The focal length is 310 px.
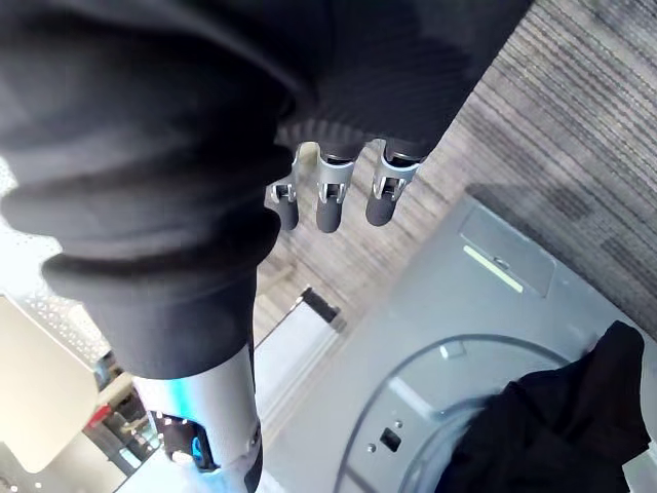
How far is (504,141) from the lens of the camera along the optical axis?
1.464 ft

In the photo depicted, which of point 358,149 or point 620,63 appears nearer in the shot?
point 358,149

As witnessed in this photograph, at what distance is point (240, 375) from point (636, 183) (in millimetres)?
540

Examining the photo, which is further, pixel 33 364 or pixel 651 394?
pixel 33 364

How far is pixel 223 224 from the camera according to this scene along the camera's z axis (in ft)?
0.168

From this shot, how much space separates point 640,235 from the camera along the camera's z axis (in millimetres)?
415

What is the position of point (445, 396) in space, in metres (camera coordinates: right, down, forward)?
(0.123, 0.135, 0.306)

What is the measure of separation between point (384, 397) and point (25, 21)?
12.34 inches

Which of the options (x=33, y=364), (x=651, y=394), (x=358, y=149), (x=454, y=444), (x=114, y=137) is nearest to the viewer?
(x=114, y=137)

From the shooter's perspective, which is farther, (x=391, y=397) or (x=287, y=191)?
(x=391, y=397)

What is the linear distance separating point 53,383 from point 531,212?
0.892 m

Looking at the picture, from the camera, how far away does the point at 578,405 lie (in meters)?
0.332

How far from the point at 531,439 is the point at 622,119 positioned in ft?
1.236

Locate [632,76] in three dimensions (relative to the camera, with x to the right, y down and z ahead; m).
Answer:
(0.345, -0.202, 0.333)

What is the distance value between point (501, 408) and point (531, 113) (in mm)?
369

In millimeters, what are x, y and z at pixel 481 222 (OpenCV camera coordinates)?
(241, -55, 464)

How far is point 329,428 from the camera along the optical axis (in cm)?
26.2

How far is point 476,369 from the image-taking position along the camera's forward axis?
0.330 metres

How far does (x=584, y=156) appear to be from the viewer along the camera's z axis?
1.321ft

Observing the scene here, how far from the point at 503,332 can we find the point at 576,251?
0.228m

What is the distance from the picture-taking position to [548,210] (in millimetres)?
464

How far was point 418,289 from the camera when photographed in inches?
14.42

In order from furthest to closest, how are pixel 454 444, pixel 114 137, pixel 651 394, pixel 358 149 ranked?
pixel 651 394
pixel 454 444
pixel 358 149
pixel 114 137
